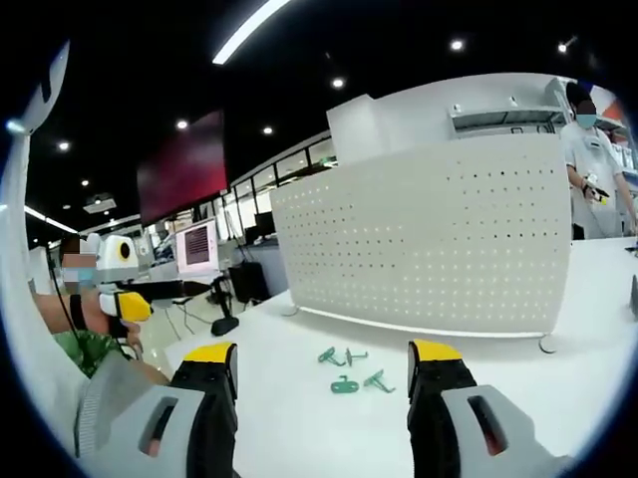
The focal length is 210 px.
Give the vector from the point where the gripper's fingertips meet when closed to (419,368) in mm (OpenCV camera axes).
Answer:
(32, -1, -52)

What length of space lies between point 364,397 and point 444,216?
328 millimetres

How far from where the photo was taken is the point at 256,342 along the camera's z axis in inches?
19.08

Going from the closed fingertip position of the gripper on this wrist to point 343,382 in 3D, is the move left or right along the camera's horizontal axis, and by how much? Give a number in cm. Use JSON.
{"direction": "right", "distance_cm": 2.3}

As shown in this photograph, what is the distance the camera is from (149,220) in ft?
2.491

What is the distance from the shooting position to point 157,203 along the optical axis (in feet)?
2.405

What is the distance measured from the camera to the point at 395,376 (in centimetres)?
29.2

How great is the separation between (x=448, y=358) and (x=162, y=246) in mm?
5030

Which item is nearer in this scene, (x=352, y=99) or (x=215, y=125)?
(x=215, y=125)

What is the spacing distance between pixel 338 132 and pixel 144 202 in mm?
2672

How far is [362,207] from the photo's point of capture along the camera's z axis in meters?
0.420

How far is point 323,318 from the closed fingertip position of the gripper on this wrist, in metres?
0.458

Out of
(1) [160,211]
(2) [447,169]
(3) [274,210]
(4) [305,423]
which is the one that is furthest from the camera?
(1) [160,211]

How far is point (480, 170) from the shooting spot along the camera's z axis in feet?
0.837

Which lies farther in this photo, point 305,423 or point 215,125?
point 215,125

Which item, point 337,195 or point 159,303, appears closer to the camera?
point 159,303

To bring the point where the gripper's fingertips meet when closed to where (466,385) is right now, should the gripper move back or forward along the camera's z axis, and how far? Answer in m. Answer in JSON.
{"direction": "back", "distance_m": 0.073}

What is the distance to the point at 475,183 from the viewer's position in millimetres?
268

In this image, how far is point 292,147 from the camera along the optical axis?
4.175 meters

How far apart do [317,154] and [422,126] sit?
221.0cm

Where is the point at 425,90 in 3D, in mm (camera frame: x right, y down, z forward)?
(1370, -2084, 1982)

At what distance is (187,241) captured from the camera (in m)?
0.866

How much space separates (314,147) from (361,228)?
397.3cm

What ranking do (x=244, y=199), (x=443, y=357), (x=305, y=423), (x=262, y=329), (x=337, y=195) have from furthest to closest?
(x=244, y=199) > (x=262, y=329) > (x=337, y=195) > (x=305, y=423) > (x=443, y=357)

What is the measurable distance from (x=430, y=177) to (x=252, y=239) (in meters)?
2.948

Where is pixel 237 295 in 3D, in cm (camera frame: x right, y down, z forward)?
(-123.6, 71.9, 285.4)

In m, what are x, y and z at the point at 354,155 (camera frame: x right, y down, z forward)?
(0.438, -1.236, 2.673)
